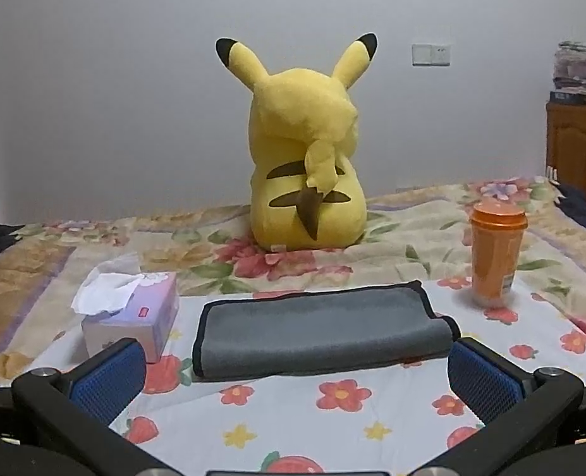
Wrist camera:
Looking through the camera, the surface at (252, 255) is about 0.88m away.
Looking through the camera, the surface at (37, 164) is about 1.82m away.
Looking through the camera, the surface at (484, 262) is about 0.60m away.
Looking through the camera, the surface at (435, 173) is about 1.98m away.
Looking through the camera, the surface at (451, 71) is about 1.85m away.
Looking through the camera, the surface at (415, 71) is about 1.84m away.
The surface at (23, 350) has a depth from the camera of 0.57m.
